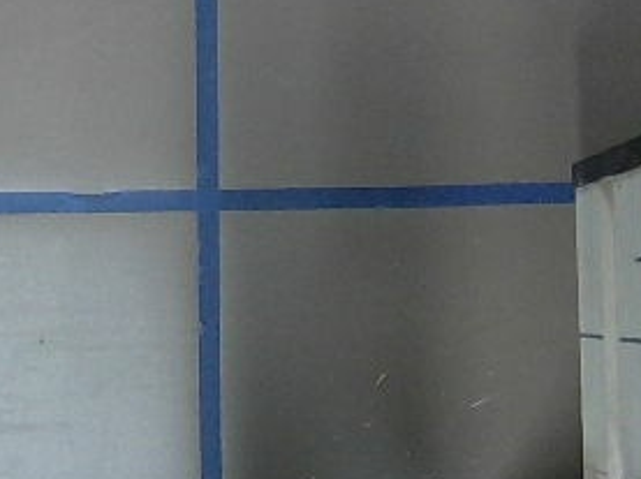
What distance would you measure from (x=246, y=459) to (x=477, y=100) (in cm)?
19.5

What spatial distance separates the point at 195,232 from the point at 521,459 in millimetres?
186

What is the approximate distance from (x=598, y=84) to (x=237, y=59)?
6.43 inches

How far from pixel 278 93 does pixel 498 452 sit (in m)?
0.195

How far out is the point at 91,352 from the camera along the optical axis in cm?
48.7

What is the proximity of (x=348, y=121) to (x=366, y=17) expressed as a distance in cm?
4.6

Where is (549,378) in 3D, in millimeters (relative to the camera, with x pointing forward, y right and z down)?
(512, 106, 65)

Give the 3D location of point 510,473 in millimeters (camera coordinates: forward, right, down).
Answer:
(513, 89, 110)

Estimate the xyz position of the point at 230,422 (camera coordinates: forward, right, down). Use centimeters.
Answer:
(49.6, -4.2, 8.5)

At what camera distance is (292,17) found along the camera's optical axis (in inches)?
19.32

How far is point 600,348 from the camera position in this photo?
394 mm

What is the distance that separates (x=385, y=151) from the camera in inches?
19.62

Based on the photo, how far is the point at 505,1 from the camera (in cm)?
50.1

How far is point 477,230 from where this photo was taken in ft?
1.656

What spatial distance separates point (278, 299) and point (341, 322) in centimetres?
3.1

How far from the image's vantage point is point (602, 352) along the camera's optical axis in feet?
1.284

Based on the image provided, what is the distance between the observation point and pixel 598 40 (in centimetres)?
50.7

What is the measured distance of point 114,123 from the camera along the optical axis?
1.587 ft
